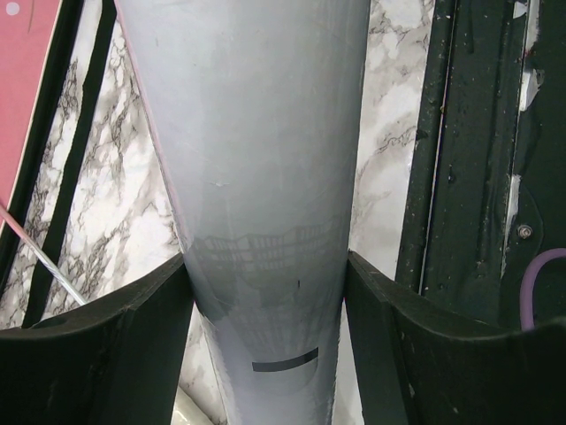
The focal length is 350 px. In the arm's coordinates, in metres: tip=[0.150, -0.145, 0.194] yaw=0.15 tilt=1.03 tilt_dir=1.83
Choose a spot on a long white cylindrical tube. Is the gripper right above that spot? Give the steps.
Long white cylindrical tube: at (250, 83)
Spot straight below the gripper: (270, 260)
Error right in the picture ≈ 0.013 m (as if seen from straight overhead; perspective puts the point's pixel left of the landing spot)
Error up in the picture ≈ 0.039 m
Picture right, in the arm's axes = (cos(yaw), sin(yaw)) = (cos(0.15), sin(0.15)) = (0.989, 0.149)
Picture up, in the arm's axes = (-sin(yaw), cos(yaw)) = (-0.149, 0.989)
Move = error right × picture right + error up × picture up = 0.013 × (0.989, 0.149) + 0.039 × (-0.149, 0.989) = (0.007, 0.041) m
Goal = tip + move = (0.150, -0.145) + (0.007, 0.041) = (0.157, -0.104) m
Distance to move = √(0.007² + 0.041²) = 0.042 m
Lined up (within 0.02 m)? 0.042 ≥ 0.02, so no
